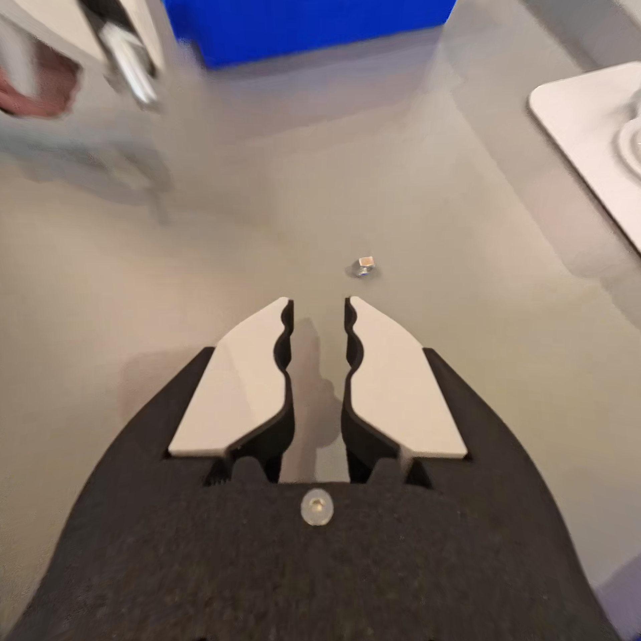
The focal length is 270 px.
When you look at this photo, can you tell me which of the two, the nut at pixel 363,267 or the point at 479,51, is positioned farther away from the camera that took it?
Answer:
point at 479,51
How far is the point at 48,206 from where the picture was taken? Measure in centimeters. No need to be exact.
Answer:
21
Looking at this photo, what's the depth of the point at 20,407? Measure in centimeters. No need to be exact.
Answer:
17
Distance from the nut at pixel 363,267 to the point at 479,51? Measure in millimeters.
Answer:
298
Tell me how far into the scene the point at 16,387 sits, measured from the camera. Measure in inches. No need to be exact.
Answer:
7
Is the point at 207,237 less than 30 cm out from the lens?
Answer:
yes
